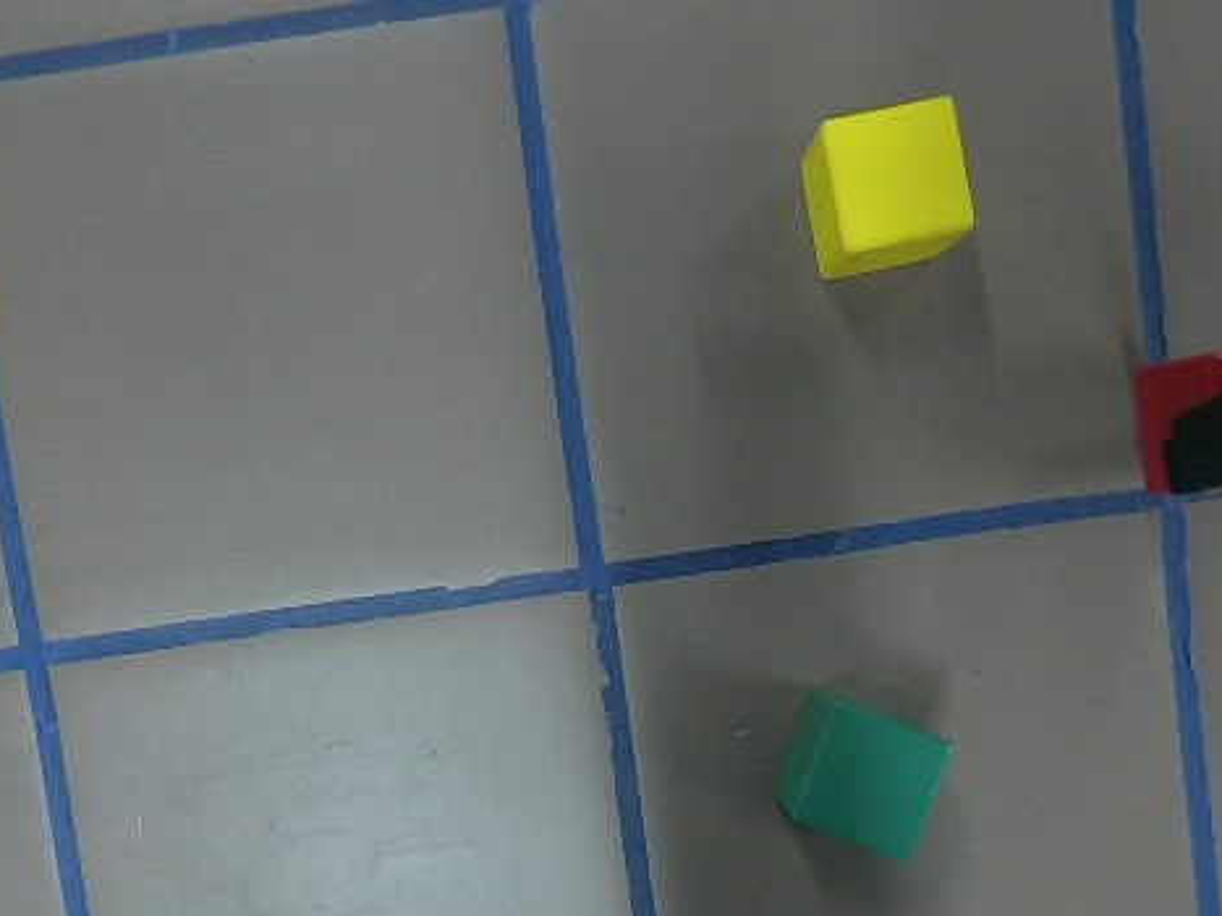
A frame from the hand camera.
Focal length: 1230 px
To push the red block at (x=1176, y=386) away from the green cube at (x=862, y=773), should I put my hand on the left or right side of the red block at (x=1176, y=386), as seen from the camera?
Left
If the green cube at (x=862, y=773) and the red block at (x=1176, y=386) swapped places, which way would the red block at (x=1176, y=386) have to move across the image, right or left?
Left
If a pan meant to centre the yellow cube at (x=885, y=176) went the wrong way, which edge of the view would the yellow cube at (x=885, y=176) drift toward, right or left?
Right
